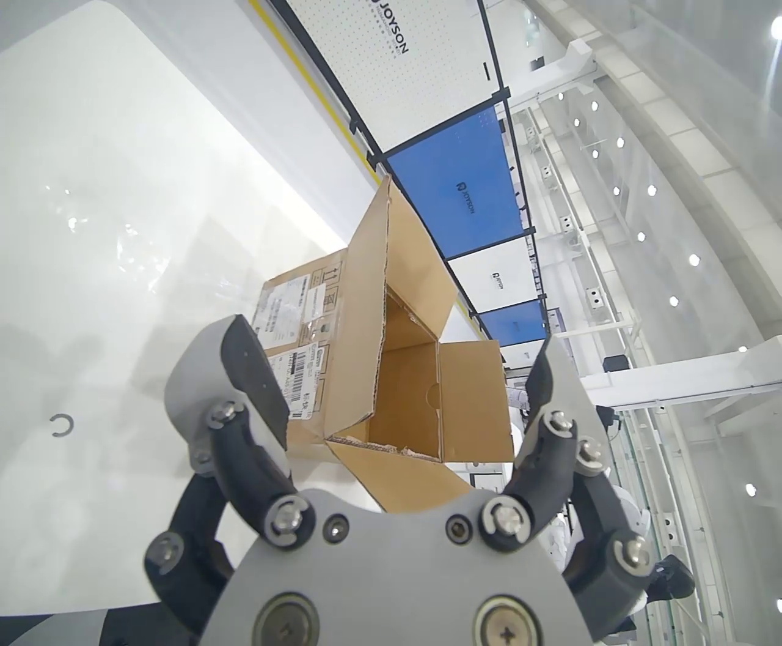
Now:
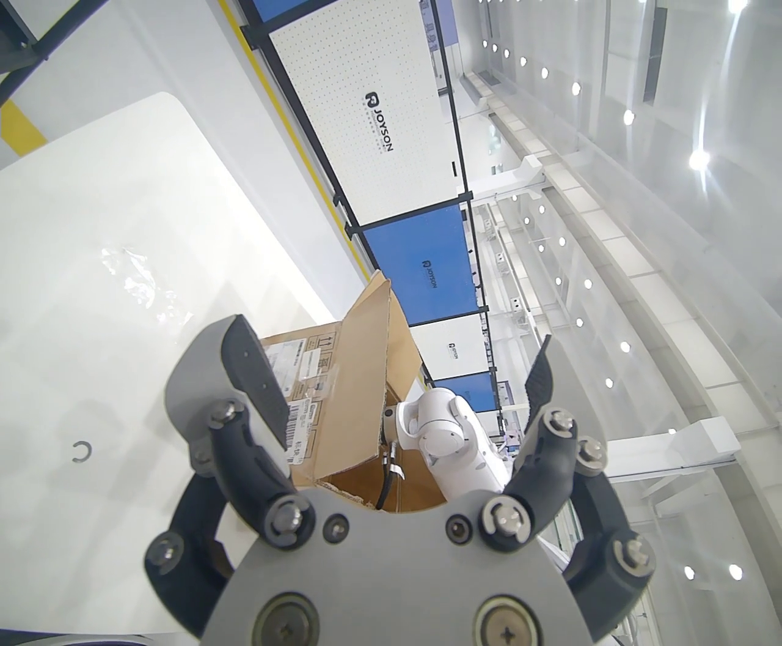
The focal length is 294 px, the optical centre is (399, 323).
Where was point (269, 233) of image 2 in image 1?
[259, 158]
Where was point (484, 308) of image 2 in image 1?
[530, 230]
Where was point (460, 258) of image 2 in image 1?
[500, 177]
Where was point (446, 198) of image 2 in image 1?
[478, 101]
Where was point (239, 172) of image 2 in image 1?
[240, 108]
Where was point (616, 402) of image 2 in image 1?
[681, 321]
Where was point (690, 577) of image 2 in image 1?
[752, 494]
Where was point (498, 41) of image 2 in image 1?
out of view
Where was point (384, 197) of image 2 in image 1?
[406, 113]
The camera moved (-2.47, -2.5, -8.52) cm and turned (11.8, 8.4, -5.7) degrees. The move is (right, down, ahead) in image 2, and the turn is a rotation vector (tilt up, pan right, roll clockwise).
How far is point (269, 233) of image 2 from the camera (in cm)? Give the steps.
In image 1: (259, 158)
Lens distortion: small
Corrected for the turn = (259, 158) rotated by (-11.8, -8.4, 5.7) degrees = (233, 207)
Shift in x = 233 - 269 = -36 px
Pixels from centre = 233 - 399 = -166 px
Depth = (focal length · move right - pixels from centre · move ahead) / shift = (294 · (-2.47) - (-166) · (-8.52)) / (-36) = (-726.18 - 1414.32) / (-36) = -2140.5 / (-36) = 59.5 cm
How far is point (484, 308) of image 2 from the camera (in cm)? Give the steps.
In image 1: (530, 230)
Lens distortion: small
Corrected for the turn = (530, 230) rotated by (-11.8, -8.4, 5.7) degrees = (482, 306)
Shift in x = 482 - 484 = -2 px, too small to triangulate
Depth by eye ≈ 349.7 cm
